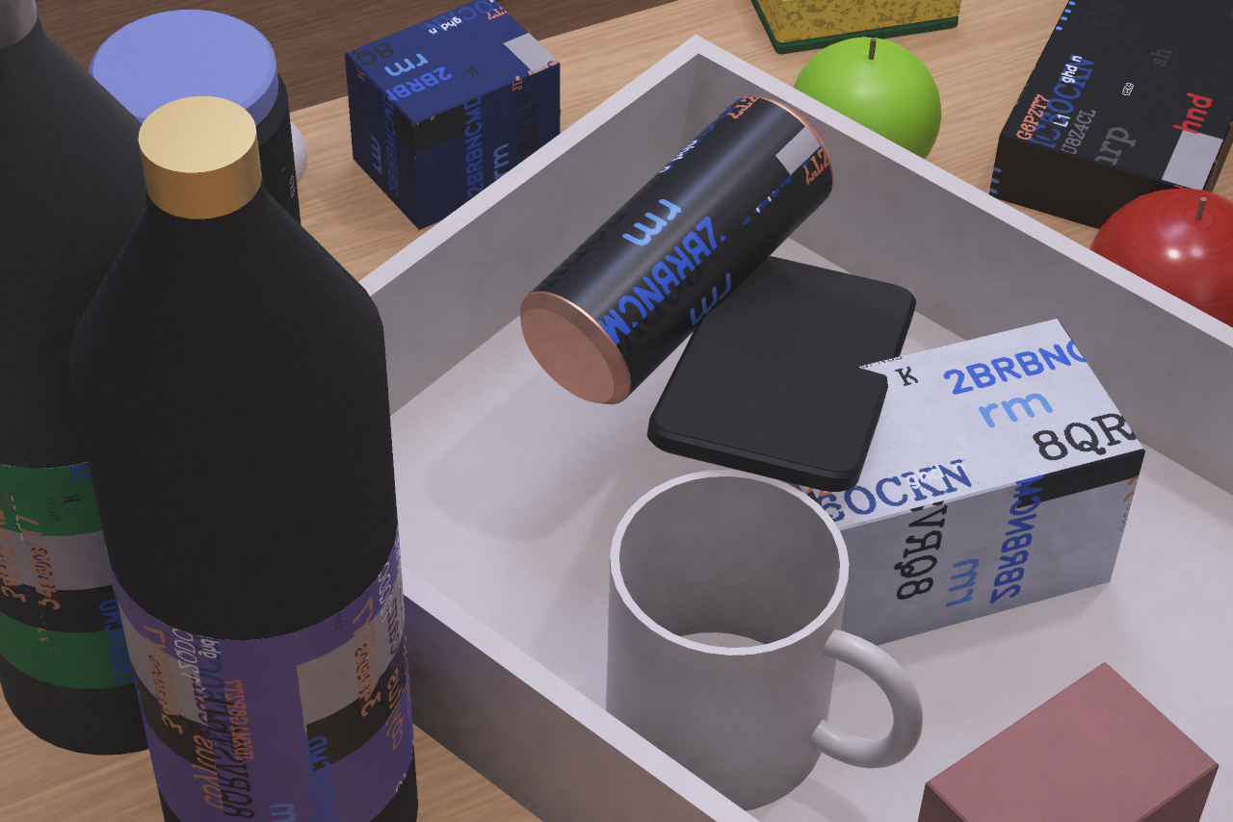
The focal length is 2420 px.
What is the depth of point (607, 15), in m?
2.633
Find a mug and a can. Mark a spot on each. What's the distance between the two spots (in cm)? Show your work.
Mug: pixel (741, 593), depth ~ 87.7 cm
Can: pixel (676, 249), depth ~ 89.5 cm
Difference across the image ~ 12.8 cm
Depth difference = 89.5 - 87.7 = 1.8 cm
Total distance = sqrt(difference across the image**2 + depth difference**2) = sqrt(12.8**2 + 1.8**2) = 12.9 cm
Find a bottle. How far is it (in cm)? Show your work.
Position in the image: (248, 494)
Opposite edges: (92, 474), (392, 452)
Size in the image = sqrt((392 - 92)**2 + (474 - 452)**2) = 301 px
Actual size ~ 8.5 cm
Depth = focal length * actual size / size in the image = 2420 * 8.5 / 301 = 68.3 cm
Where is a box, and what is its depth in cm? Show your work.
Position in the image: (983, 484)
Opposite edges: (931, 348), (1003, 610)
Size in the image = sqrt((1003 - 931)**2 + (610 - 348)**2) = 272 px
Actual size ~ 10.2 cm
Depth = focal length * actual size / size in the image = 2420 * 10.2 / 272 = 90.8 cm
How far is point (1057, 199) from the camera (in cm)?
105.7
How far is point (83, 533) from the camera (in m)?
0.773
